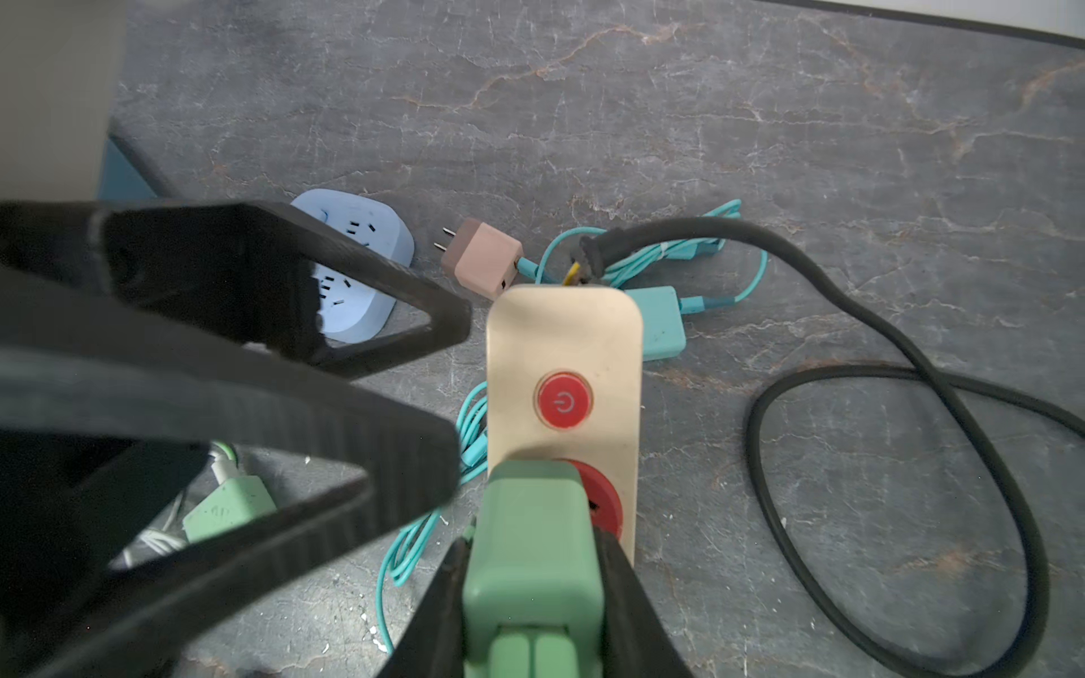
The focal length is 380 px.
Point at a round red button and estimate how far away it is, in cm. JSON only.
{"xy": [563, 401], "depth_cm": 11.2}
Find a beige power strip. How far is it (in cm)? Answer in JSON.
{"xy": [563, 335], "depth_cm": 11.1}
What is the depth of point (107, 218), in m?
0.08
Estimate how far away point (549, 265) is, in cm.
28.3
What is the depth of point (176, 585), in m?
0.06
